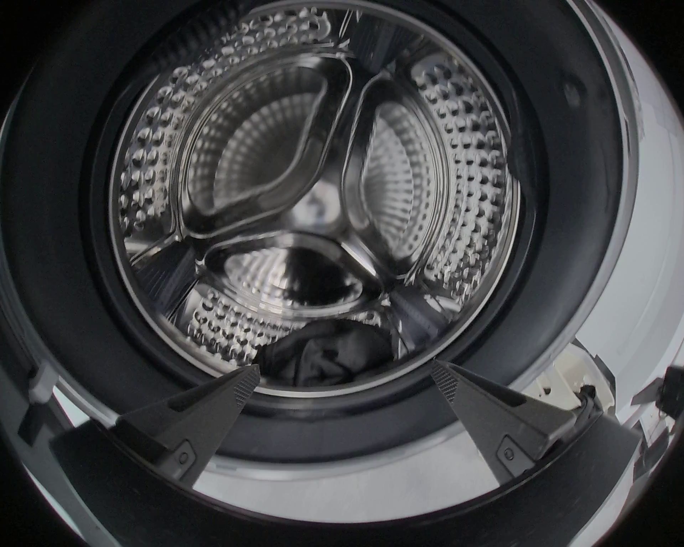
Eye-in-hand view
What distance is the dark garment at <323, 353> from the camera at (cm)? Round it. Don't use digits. twenty-three centimetres
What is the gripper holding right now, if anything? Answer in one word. Nothing
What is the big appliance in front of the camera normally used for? Washing or drying clothes
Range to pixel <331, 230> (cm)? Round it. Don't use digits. thirty-one centimetres
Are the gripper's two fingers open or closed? The gripper's two fingers are open, with a wide gap between them.
